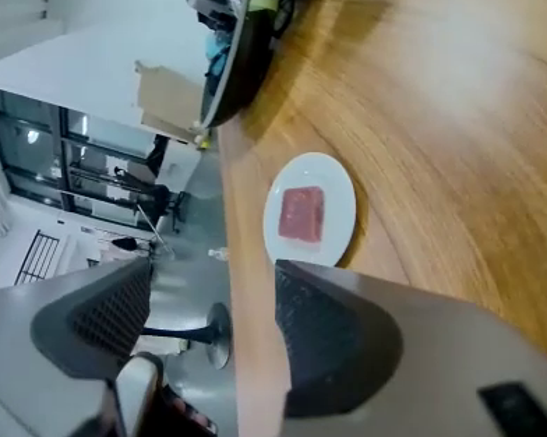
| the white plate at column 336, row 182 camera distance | 0.24 m. |
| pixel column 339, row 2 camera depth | 0.24 m. |
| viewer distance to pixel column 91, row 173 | 3.35 m. |
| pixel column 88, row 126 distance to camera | 2.60 m. |
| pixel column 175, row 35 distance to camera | 1.81 m. |
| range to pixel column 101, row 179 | 3.50 m. |
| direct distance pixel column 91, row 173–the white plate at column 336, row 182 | 5.06 m. |
